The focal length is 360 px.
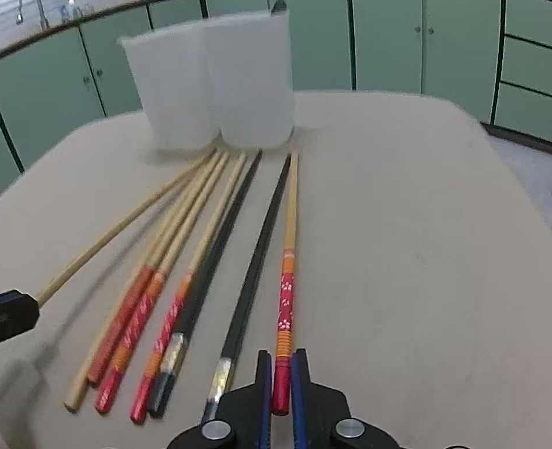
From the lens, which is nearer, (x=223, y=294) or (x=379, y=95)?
(x=223, y=294)

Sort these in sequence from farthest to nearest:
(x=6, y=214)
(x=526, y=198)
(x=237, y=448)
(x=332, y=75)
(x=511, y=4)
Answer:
(x=332, y=75) → (x=511, y=4) → (x=6, y=214) → (x=526, y=198) → (x=237, y=448)

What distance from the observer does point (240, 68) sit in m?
0.279

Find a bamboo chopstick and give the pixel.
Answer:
[289, 245]

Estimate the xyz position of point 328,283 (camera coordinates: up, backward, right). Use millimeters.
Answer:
(-30, -181, 27)

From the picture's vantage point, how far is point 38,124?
4.216 ft

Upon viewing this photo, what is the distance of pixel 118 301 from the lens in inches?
7.32

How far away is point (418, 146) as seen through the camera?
0.297m

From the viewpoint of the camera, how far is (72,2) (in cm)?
162.0

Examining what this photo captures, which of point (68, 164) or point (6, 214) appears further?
point (68, 164)

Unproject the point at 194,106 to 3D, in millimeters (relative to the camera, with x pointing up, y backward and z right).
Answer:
(113, -318, -77)

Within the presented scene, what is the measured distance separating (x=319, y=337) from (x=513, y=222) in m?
0.159

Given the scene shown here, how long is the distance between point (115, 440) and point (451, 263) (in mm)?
192

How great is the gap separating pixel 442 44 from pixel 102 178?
1636 mm

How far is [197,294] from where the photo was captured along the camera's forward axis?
0.182 meters

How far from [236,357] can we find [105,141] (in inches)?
15.17

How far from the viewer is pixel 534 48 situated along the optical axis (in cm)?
112.4

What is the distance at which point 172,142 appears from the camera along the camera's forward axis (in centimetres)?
34.3
